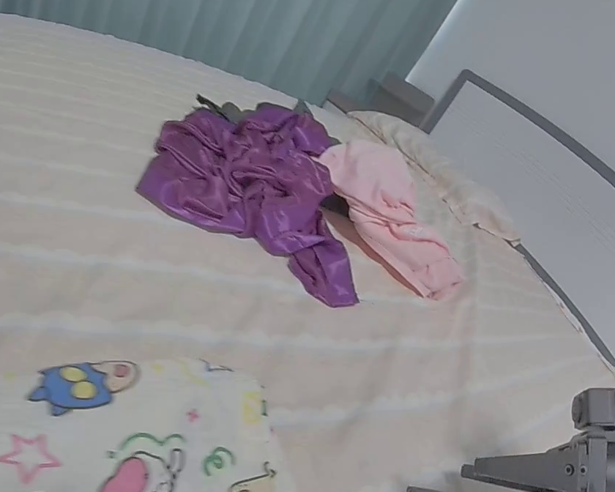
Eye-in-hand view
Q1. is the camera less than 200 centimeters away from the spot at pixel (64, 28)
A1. yes

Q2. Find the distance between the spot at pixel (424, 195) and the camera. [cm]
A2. 112.1 centimeters.

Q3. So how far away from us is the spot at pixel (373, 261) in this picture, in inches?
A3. 23.0 inches.

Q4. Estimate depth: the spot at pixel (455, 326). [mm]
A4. Somewhere near 563 millimeters.

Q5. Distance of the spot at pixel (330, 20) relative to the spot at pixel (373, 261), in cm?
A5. About 141.6 centimeters, straight-line.

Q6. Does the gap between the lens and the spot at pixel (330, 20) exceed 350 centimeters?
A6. no

